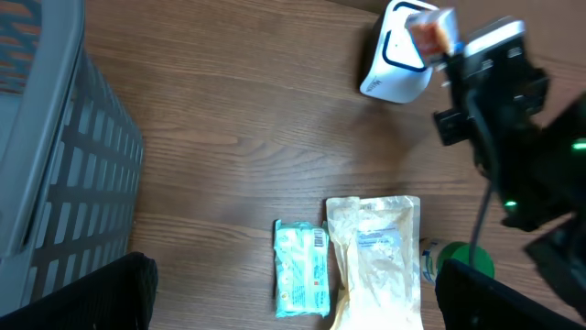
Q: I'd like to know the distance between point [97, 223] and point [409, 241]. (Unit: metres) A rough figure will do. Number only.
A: 0.38
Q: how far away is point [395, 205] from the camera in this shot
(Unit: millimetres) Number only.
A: 432
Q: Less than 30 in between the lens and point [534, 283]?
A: yes
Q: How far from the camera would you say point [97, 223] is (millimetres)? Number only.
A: 245
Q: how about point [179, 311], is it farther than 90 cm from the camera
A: no
